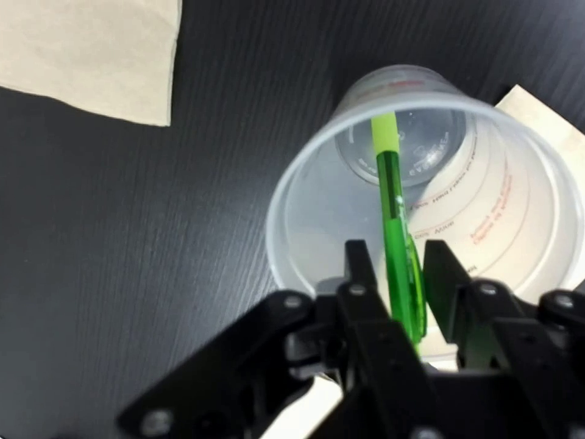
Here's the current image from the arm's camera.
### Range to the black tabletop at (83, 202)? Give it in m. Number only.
0.273

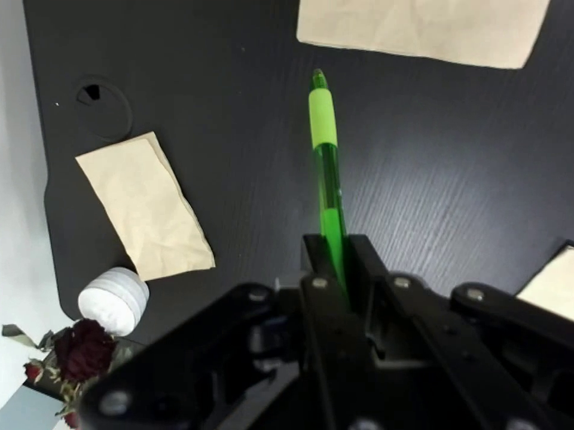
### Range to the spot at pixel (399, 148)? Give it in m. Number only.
0.380

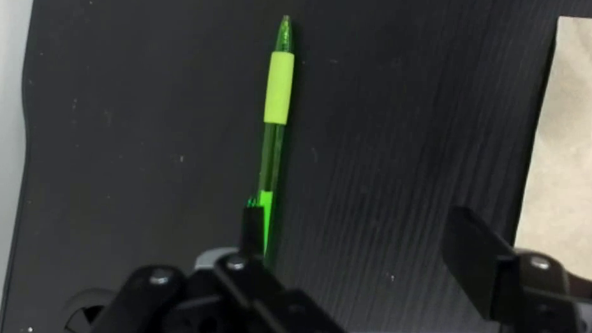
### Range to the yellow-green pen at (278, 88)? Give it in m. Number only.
0.220

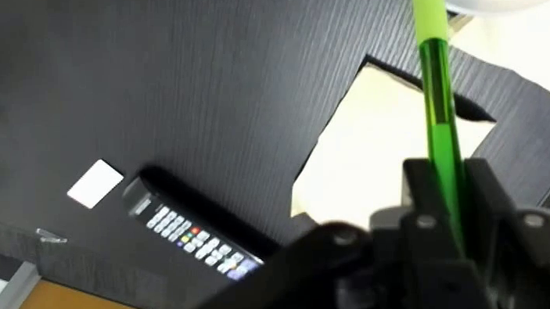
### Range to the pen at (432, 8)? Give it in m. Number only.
0.178

